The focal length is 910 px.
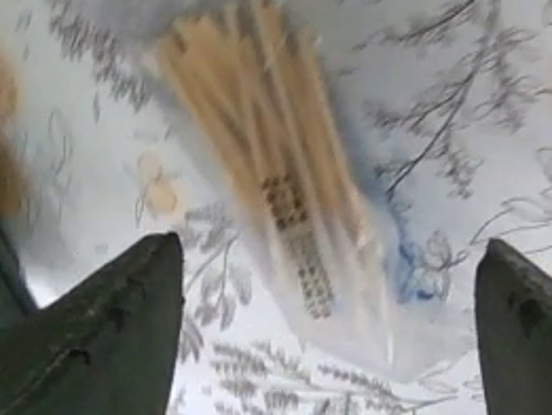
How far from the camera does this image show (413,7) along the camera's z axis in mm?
200

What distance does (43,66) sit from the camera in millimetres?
268

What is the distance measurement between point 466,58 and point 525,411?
4.59 inches

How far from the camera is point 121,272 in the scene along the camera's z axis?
0.118 m

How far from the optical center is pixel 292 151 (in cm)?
23.1

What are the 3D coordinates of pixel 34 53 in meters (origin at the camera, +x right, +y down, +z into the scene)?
(-0.070, -0.045, 0.267)

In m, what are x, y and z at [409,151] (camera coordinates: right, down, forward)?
(0.034, -0.014, 0.227)

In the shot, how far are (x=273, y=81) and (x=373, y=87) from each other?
0.025 meters

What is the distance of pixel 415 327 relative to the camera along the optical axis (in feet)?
0.871

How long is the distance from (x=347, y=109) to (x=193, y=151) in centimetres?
5.5

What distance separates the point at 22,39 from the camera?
0.265 m

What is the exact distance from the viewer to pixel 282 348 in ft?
0.992

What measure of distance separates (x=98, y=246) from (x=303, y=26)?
13.0 centimetres

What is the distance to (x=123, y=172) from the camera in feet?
0.927

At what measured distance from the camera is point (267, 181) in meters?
0.235

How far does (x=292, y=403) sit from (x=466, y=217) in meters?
0.117

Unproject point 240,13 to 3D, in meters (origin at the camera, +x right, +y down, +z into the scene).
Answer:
(-0.009, -0.048, 0.222)
